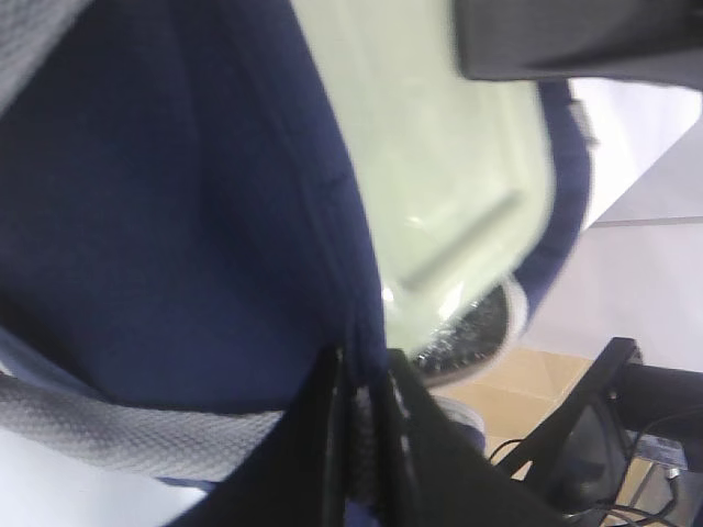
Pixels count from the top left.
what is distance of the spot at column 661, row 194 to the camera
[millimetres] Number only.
815
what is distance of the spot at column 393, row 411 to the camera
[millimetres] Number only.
90
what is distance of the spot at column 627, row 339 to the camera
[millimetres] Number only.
592
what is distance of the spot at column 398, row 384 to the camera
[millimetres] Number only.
98
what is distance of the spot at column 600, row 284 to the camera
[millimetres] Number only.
1038
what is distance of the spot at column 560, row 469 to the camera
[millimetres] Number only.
546
